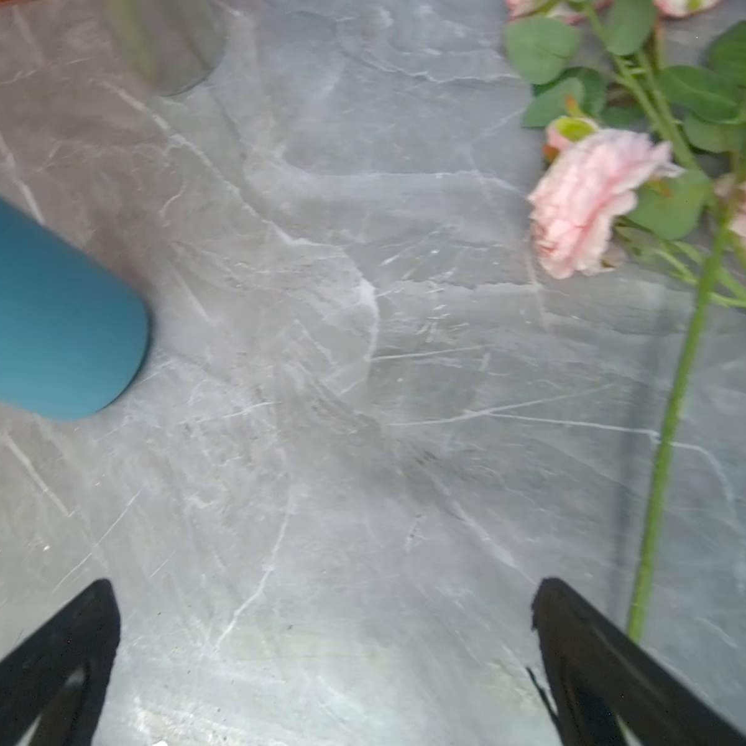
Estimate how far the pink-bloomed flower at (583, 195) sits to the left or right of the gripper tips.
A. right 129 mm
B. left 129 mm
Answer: A
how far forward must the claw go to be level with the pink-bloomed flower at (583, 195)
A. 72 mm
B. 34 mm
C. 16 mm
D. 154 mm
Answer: D
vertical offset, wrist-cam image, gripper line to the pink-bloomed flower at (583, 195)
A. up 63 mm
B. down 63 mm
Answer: A
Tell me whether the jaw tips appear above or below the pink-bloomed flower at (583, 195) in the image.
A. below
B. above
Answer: A
